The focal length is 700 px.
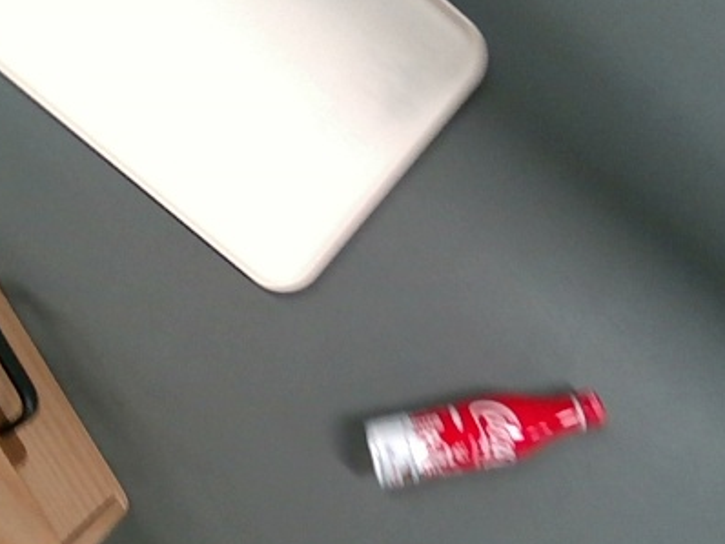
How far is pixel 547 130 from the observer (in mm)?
591

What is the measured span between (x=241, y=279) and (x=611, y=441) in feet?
1.112

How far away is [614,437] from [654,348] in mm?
82

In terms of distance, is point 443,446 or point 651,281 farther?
point 651,281

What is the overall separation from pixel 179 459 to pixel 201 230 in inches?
7.55

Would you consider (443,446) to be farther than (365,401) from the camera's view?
No

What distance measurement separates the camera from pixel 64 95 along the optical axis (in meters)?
0.566

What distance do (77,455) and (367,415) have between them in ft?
0.764

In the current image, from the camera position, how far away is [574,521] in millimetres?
588

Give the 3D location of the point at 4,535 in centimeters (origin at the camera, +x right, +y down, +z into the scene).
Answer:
(-20.2, 14.9, 37.3)

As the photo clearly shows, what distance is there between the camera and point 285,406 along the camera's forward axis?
1.889ft

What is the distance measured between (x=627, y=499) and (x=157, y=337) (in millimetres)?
420

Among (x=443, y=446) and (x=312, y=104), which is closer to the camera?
(x=443, y=446)

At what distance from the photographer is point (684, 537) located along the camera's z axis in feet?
1.948

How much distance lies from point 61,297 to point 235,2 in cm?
27.7

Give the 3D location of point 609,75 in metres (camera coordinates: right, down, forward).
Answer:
(0.200, -0.159, 0.594)

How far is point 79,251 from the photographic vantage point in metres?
0.566

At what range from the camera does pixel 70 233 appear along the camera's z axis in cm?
56.6

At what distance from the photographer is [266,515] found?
22.55 inches

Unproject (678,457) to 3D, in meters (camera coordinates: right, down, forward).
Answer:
(0.268, 0.159, 0.595)

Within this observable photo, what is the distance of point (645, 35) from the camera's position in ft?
1.957
